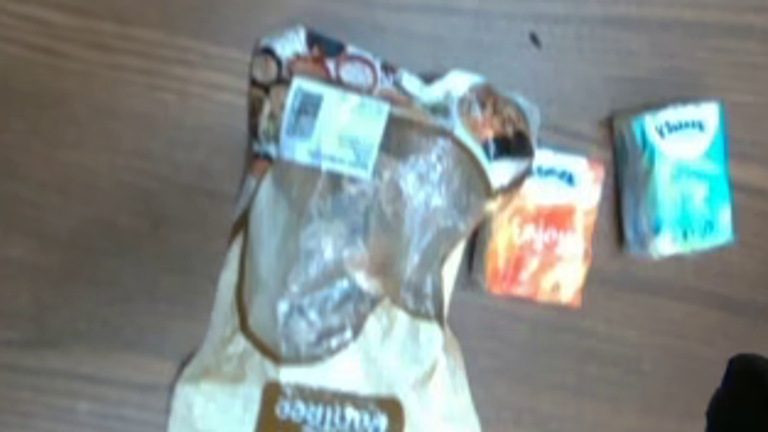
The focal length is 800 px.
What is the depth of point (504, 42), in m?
0.416
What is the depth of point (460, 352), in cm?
40.4
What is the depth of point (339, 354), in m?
0.374
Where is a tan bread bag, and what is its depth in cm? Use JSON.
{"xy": [325, 403], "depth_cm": 37.4}
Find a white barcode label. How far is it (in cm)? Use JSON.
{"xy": [334, 119], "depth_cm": 37.9}
